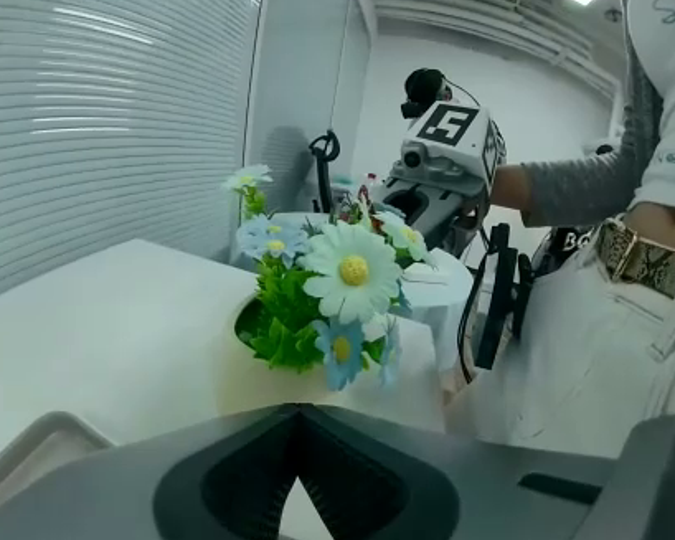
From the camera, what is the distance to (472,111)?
0.727 feet

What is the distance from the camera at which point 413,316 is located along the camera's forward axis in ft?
1.729

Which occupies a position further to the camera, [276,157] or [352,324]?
[276,157]

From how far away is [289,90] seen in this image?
103.8cm

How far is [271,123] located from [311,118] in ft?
1.661

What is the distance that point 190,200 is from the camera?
67.2cm

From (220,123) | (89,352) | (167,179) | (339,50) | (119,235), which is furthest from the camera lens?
(339,50)

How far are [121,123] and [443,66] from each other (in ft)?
10.896

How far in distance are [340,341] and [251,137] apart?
3.269ft

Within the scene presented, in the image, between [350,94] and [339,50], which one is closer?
[339,50]

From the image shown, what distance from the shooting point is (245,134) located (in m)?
0.823

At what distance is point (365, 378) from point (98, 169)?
638mm

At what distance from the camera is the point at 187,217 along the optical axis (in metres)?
0.679

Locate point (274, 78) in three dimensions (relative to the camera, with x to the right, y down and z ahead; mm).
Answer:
(-235, -815, 888)

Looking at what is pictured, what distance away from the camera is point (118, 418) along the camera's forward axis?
13.2cm

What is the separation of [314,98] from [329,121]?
383 mm

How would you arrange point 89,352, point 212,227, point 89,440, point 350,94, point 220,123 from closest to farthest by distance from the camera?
point 89,440, point 89,352, point 220,123, point 212,227, point 350,94

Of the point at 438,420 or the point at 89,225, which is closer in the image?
the point at 438,420

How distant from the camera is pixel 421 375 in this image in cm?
27.9

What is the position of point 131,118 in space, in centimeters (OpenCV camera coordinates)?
(-45.1, -35.8, 40.0)

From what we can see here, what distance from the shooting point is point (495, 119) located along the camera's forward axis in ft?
8.117

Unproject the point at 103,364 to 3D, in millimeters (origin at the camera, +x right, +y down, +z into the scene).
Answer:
(-225, 92, 169)

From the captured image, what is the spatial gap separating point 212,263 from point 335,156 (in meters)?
1.242
